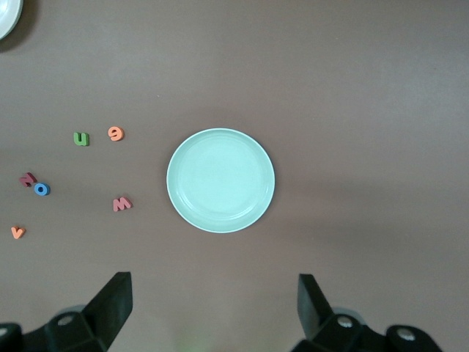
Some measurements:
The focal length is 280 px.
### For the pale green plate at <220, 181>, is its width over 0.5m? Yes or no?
No

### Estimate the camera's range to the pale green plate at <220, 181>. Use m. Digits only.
0.542

